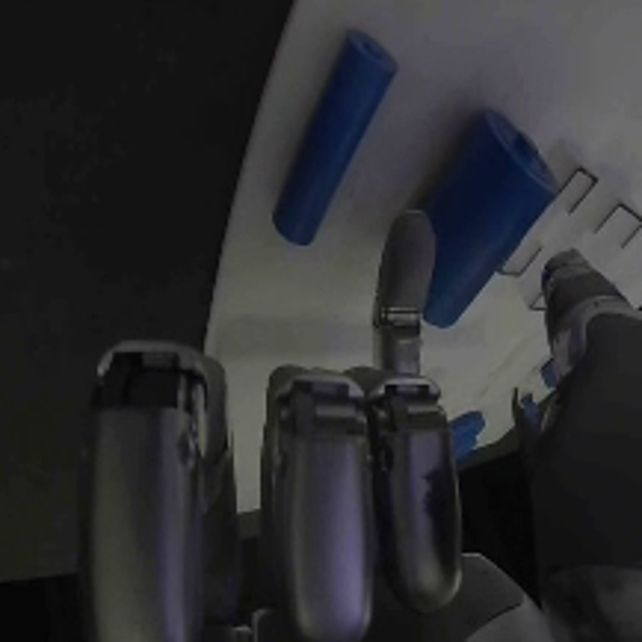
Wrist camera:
Measured from the camera, the blue cylinder @ (486, 211) is 4 inches away.
From the lens, point (128, 34) is about 3 inches away.
Point (439, 294) is at a depth of 5 inches.
By my estimate, point (258, 394) is 8 inches from the camera.
Weighing point (335, 223) against point (131, 48) for camera distance, the nearer is point (131, 48).
